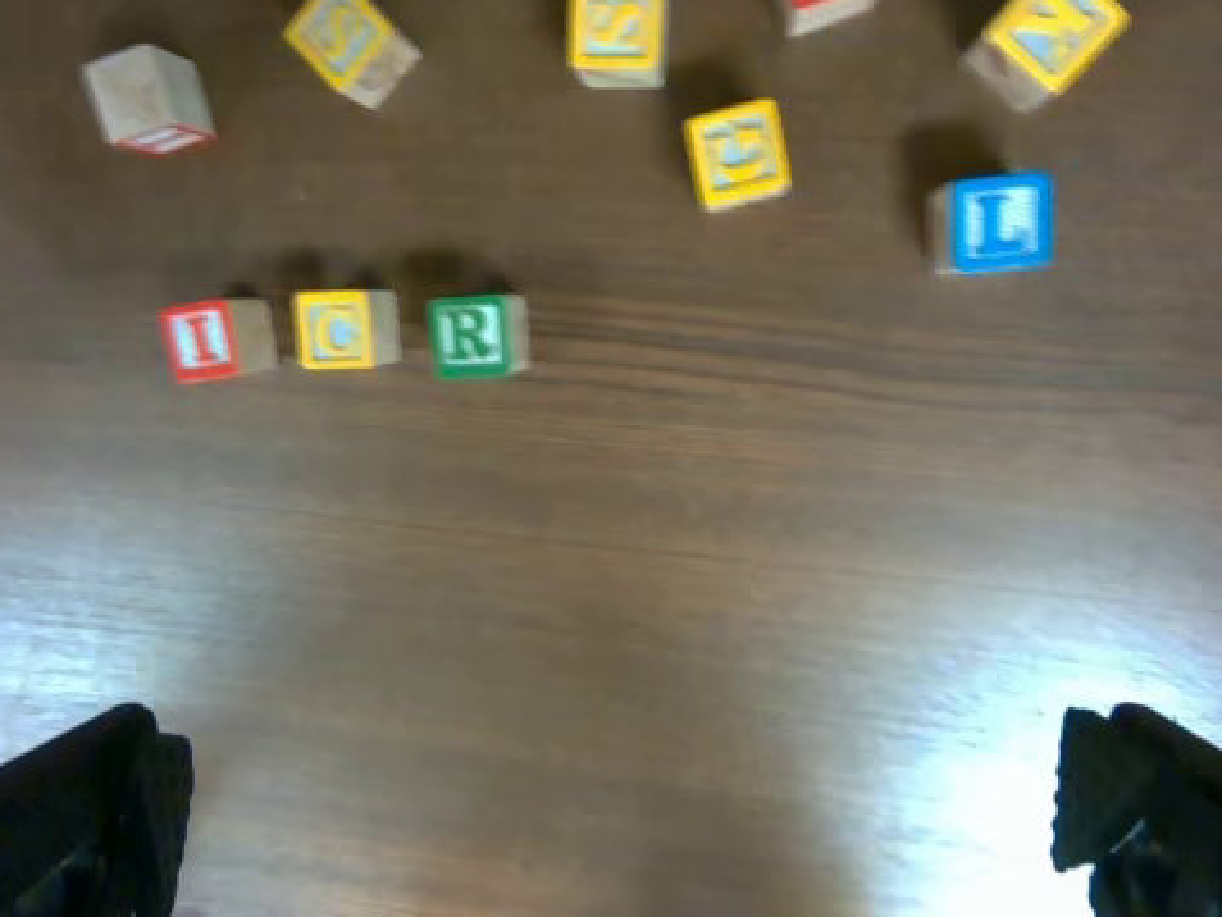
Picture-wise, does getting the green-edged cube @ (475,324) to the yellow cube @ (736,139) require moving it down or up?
Up
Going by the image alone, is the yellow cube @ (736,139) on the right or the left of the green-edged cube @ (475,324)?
Right
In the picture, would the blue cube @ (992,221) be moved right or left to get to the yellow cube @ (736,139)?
Left
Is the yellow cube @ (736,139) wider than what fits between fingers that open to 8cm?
No
